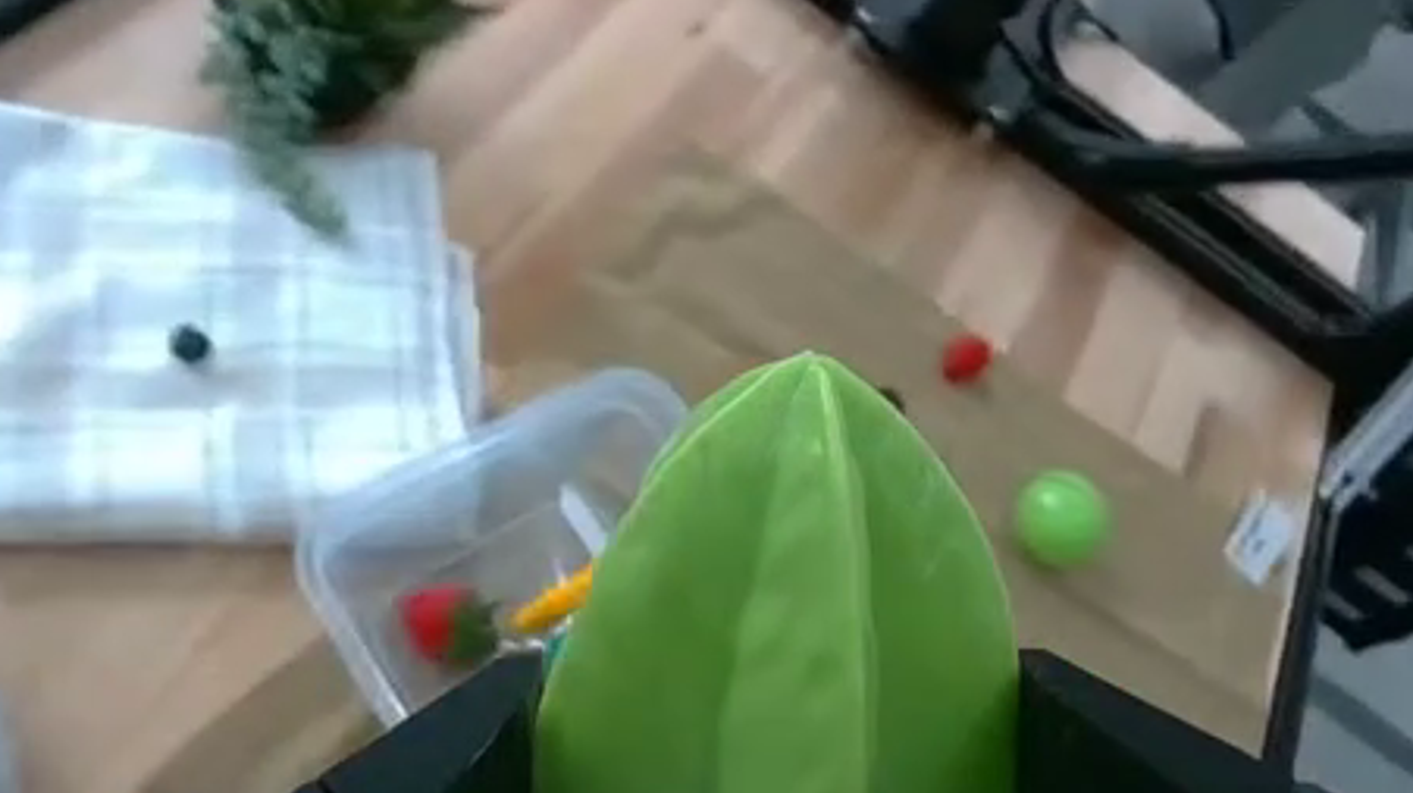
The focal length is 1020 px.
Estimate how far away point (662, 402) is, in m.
0.42
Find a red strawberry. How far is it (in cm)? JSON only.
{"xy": [446, 615], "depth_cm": 40.7}
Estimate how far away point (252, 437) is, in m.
0.41
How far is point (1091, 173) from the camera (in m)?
0.68
